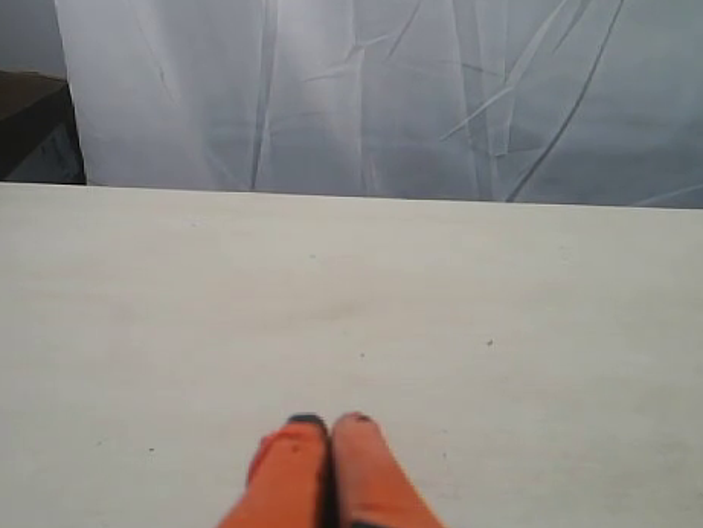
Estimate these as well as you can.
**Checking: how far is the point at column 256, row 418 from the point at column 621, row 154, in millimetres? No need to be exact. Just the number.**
556

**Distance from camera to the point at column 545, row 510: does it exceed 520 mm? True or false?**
False

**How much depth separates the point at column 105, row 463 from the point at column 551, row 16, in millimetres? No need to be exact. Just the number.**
364

